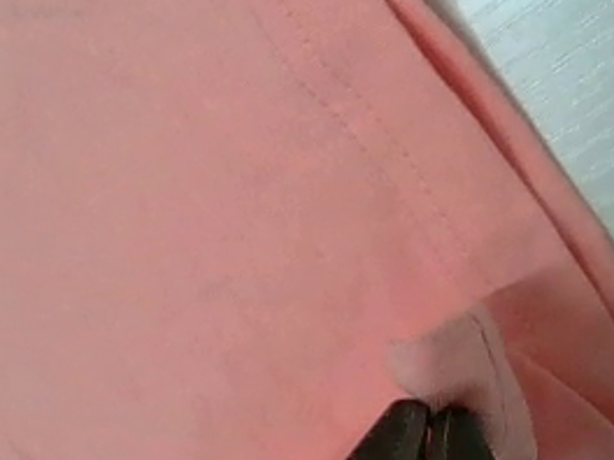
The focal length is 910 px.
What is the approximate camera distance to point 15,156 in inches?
8.28

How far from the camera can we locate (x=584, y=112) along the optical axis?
16.2cm

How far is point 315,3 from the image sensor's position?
0.170 meters

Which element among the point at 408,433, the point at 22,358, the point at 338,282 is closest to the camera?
the point at 408,433

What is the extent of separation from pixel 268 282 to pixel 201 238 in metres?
0.017

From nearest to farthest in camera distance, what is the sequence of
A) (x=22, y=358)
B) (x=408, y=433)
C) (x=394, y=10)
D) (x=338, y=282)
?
(x=408, y=433) → (x=394, y=10) → (x=338, y=282) → (x=22, y=358)

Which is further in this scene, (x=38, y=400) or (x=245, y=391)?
(x=38, y=400)

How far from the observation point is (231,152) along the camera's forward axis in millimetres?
187

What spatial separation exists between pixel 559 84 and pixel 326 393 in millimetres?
82

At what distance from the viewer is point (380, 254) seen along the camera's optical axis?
0.181 metres

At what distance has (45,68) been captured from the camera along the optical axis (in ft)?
0.654

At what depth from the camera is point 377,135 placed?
6.81 inches

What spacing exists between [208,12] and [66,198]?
0.182ft

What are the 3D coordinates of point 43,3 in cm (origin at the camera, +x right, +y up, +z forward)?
(-5.0, 4.3, 19.4)

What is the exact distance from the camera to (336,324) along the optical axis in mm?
191

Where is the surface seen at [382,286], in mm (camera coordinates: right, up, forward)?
(15, -11, 183)

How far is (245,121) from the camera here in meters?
0.184

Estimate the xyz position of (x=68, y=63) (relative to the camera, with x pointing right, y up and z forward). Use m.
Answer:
(-0.046, 0.032, 0.196)

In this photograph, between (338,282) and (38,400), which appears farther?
(38,400)

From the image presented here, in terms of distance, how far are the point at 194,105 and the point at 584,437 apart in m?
0.102

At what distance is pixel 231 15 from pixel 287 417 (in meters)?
0.086

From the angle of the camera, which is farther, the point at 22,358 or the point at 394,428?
the point at 22,358

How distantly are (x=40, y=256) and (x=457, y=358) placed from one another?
0.098m
